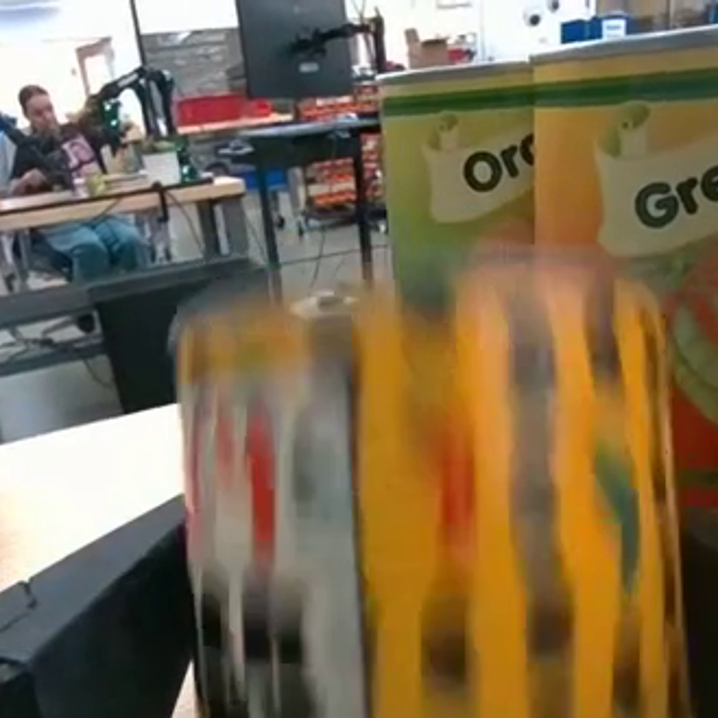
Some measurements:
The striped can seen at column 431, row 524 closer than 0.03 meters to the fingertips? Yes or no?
No
